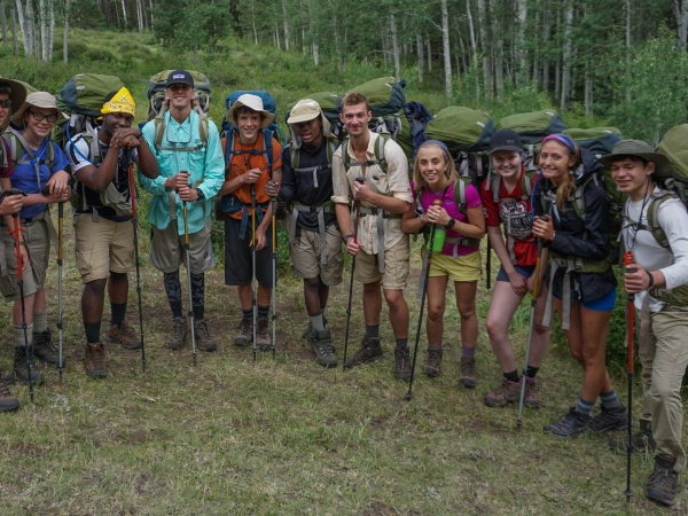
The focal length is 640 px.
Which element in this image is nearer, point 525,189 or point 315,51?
point 525,189

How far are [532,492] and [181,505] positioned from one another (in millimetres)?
2337

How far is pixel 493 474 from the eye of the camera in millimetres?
4597

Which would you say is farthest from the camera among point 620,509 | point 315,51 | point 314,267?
point 315,51

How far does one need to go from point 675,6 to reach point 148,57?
27.7 meters

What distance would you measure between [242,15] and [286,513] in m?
63.6

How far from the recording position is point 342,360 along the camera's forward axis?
6453 millimetres

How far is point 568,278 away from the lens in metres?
4.90

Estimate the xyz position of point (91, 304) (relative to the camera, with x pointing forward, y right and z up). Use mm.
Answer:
(5678, -2266, -416)

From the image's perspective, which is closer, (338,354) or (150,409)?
(150,409)

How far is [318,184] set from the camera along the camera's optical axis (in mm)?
6034

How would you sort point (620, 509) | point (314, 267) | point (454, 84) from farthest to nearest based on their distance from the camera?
point (454, 84) > point (314, 267) > point (620, 509)

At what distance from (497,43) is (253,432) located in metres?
36.8

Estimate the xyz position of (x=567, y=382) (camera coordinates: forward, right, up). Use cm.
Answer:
(649, 222, -124)

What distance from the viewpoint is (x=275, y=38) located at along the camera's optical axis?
6114cm

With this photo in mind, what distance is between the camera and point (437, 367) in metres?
6.18

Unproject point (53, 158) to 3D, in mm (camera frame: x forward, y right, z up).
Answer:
(5385, -2476, 845)

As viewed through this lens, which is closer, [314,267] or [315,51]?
[314,267]

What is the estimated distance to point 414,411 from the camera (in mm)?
5463

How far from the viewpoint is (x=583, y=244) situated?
4704 millimetres

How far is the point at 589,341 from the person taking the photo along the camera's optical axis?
4939 millimetres

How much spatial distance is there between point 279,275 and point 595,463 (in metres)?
5.33

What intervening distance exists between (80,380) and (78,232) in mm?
1324
